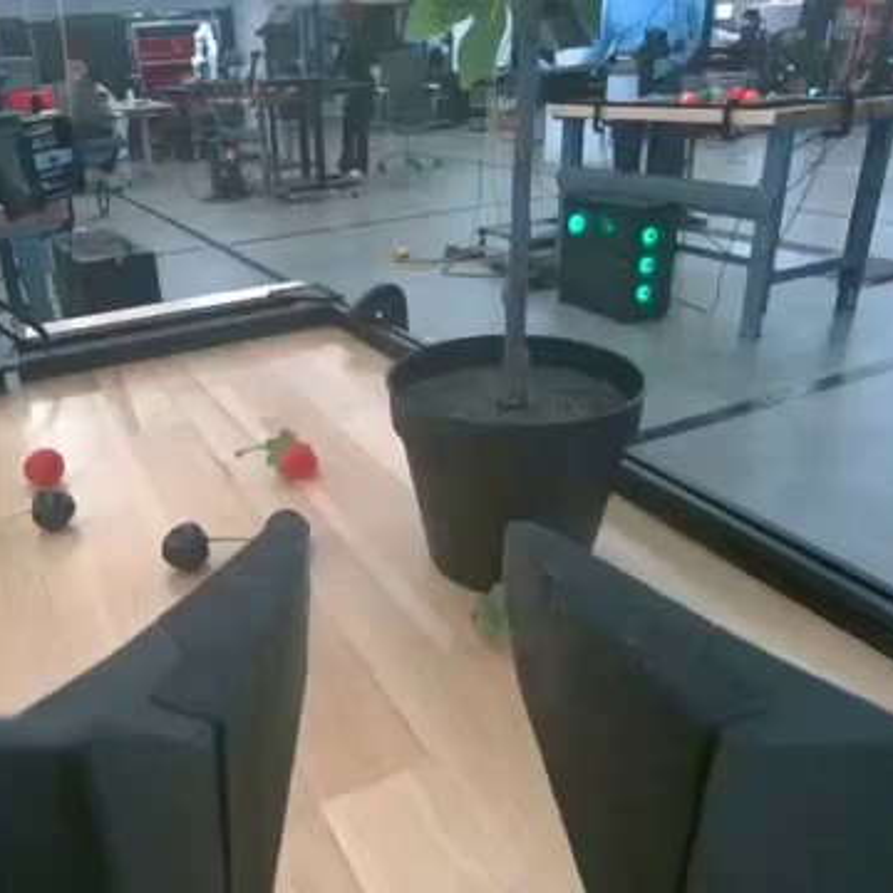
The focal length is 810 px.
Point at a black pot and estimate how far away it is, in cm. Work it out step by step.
Pixel: (504, 470)
Opposite edges: (412, 480), (639, 417)
Span in the image = √((639 - 412)² + (480 - 417)²) = 236 px
True span ≈ 10.7 cm
Distance = focal length × true span / span in the image = 810 × 10.7 / 236 = 36.7 cm
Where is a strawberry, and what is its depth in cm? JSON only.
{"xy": [288, 455], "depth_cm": 51.8}
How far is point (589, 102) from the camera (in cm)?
299.6
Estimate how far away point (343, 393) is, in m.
0.652
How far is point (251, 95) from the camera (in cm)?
452.3
